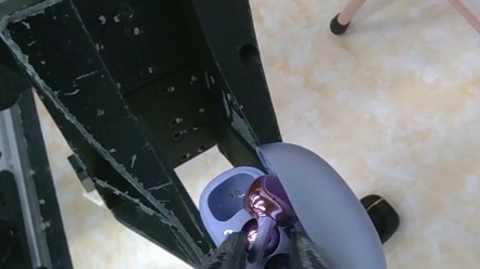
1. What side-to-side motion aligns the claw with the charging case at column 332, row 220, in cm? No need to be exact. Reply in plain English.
2 centimetres to the right, roughly.
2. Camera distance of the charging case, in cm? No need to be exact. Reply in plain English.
About 14 centimetres from the camera.
